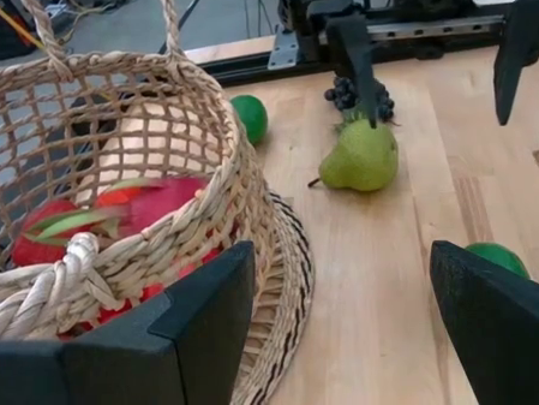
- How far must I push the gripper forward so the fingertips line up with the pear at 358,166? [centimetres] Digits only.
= 30.9
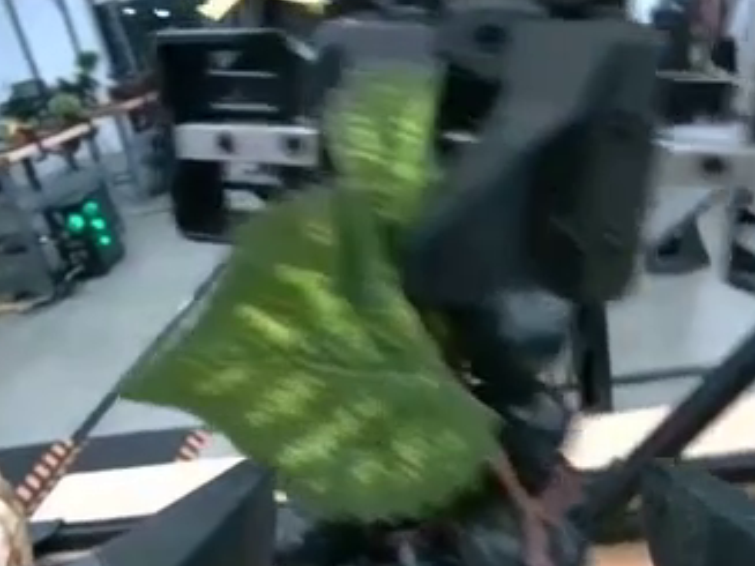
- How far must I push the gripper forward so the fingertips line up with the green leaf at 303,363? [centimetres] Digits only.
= 1.4
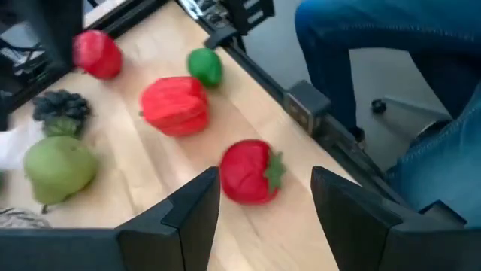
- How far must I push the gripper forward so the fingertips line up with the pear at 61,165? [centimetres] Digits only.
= 17.8
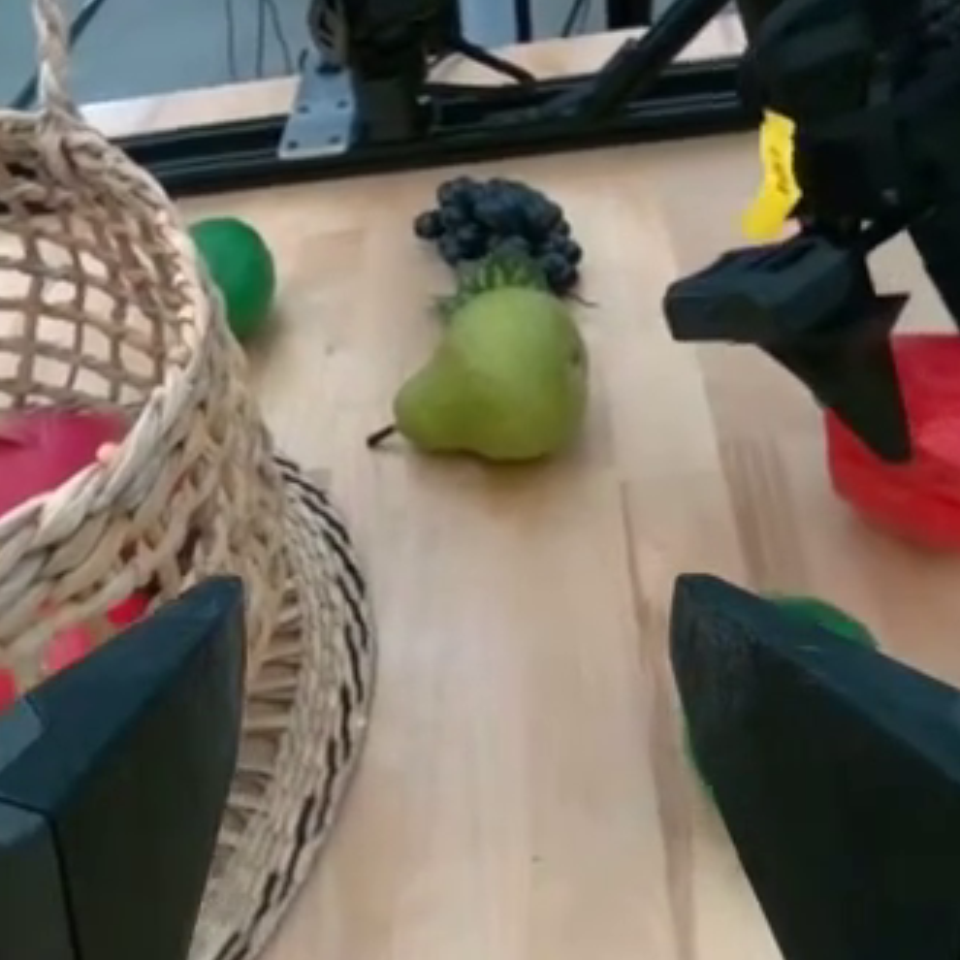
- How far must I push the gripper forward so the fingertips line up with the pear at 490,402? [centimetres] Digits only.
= 31.0
